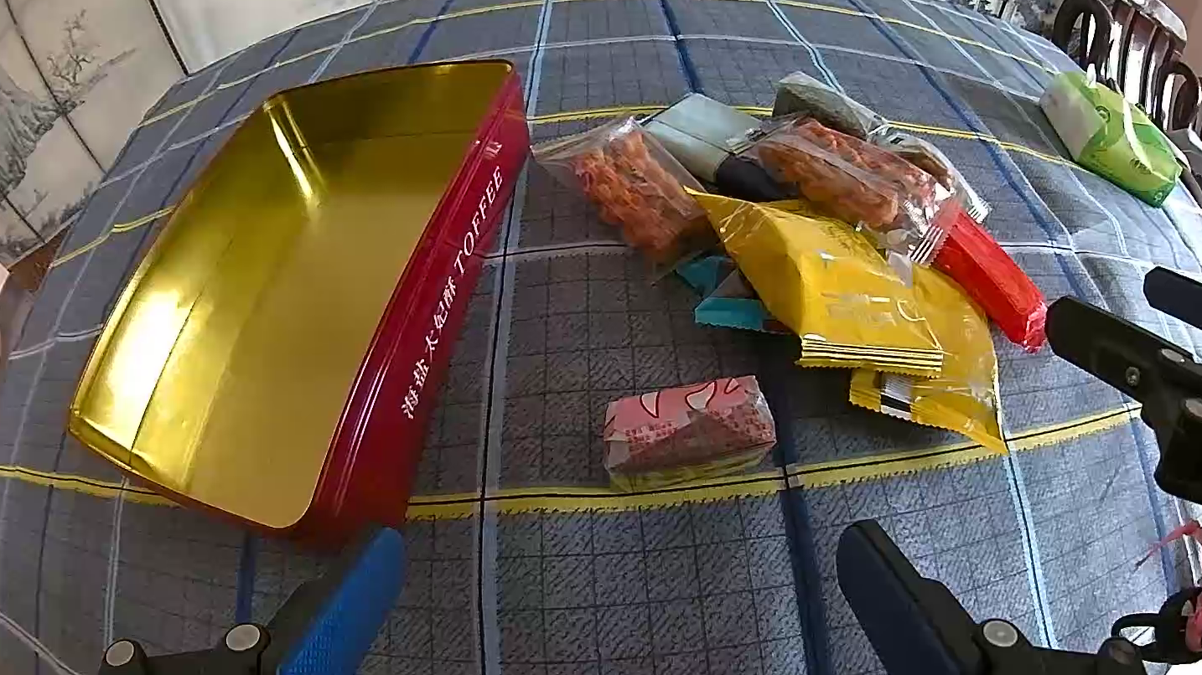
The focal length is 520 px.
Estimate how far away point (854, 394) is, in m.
0.161
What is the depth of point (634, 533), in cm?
16.1
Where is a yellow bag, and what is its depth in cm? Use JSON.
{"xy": [957, 401], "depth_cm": 16.2}
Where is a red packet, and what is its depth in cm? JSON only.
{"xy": [971, 258], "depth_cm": 18.8}
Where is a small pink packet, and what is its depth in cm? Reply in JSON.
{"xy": [715, 428], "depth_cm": 14.5}
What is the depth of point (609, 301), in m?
0.206
